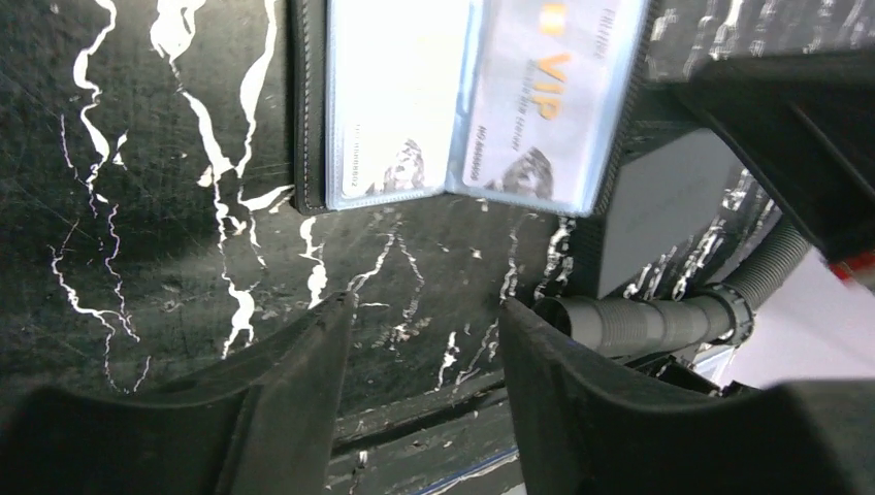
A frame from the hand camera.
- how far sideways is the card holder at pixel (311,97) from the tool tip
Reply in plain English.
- I'd say 4.2 centimeters left.
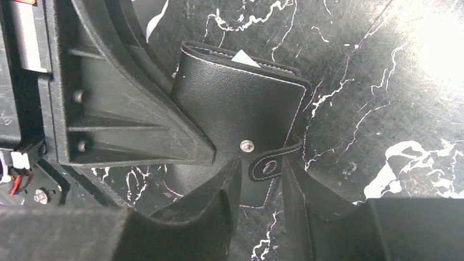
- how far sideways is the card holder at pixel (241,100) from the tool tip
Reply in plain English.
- I'd say 1.1 centimeters left.
